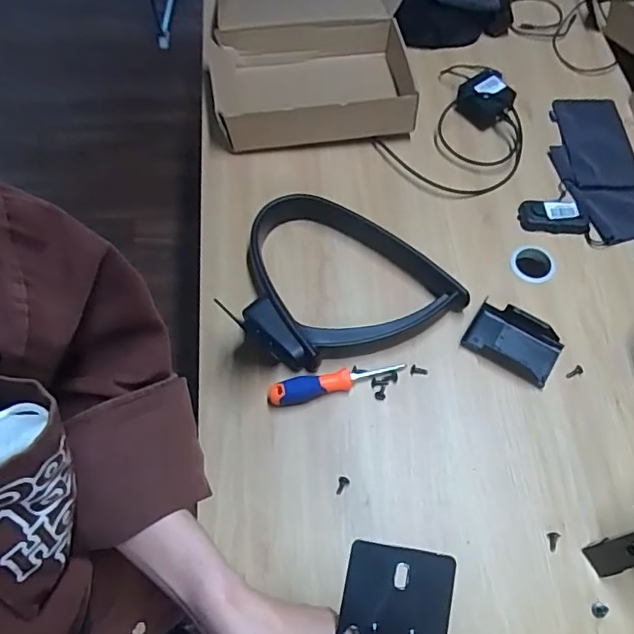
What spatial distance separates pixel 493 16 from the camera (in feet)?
3.367

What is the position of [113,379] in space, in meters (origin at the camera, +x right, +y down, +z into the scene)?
(-0.136, 0.045, 0.362)

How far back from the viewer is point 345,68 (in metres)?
1.035

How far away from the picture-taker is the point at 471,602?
54.6 cm

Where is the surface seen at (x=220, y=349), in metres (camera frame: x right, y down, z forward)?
(-0.127, 0.048, 0.717)

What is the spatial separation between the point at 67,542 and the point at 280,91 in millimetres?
969

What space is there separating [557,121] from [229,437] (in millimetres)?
801

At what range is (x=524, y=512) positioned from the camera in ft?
1.962

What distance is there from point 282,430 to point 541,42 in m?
0.935

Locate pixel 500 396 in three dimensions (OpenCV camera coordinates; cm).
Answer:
(25.0, 11.0, 67.6)

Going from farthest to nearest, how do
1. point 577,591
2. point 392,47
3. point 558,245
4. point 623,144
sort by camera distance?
point 392,47 > point 623,144 > point 558,245 > point 577,591

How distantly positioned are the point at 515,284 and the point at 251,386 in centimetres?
42.1

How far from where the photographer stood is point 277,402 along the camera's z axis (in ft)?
2.207

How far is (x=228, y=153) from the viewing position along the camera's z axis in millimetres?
922

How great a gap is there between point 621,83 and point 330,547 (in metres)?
0.986

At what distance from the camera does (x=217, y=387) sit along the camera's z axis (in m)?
0.704

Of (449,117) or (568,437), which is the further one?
(449,117)

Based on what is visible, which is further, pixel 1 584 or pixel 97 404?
pixel 97 404

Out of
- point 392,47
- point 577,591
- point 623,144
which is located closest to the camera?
point 577,591

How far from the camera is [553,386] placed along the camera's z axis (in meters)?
0.689

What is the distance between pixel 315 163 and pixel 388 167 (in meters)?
0.121

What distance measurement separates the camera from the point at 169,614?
40.5cm
